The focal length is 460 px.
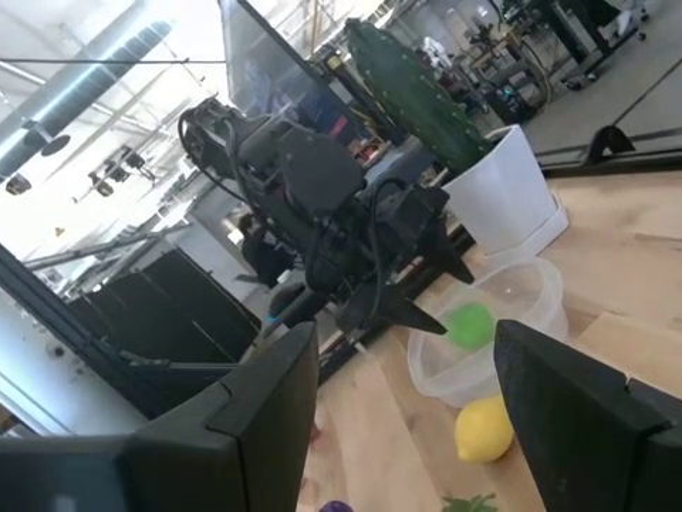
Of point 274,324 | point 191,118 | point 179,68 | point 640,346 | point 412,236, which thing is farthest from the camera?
point 179,68

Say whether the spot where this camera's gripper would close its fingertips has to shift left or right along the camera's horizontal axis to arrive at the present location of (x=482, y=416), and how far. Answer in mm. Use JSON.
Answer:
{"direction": "right", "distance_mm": 94}

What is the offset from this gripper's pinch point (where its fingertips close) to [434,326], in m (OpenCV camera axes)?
(0.078, 0.052, 0.350)

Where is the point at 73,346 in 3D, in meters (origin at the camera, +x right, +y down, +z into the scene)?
(-0.417, 0.141, 0.735)

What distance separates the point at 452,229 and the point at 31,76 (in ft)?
13.758

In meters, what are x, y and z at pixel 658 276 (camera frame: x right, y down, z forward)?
(0.272, 0.018, 0.377)

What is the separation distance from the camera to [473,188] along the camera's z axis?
55.2 centimetres

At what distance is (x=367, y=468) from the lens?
0.480 m

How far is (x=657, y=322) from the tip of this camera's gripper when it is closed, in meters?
0.327

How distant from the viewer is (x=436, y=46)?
15.853 feet

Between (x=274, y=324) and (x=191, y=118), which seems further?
(x=274, y=324)

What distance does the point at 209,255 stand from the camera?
5289 millimetres

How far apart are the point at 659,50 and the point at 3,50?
5.135 metres

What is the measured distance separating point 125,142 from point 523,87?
13.964 ft

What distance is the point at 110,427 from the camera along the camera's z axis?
13.128ft

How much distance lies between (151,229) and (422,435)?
5044mm

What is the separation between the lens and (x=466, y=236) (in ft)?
2.560

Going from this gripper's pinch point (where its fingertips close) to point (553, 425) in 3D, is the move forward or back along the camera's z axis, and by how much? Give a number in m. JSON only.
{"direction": "back", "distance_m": 0.030}

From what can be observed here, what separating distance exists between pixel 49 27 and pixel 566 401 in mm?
4536

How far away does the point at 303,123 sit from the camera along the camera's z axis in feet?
4.108

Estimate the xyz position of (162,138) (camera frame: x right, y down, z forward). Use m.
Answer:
(-1.874, -1.236, 4.947)

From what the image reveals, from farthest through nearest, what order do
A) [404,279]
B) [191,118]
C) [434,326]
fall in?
[404,279], [191,118], [434,326]

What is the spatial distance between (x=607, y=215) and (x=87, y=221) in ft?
16.907

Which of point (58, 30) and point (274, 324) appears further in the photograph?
point (58, 30)

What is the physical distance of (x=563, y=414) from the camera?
0.074 m

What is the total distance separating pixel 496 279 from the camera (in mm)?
526

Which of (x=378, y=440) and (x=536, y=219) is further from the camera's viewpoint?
(x=536, y=219)
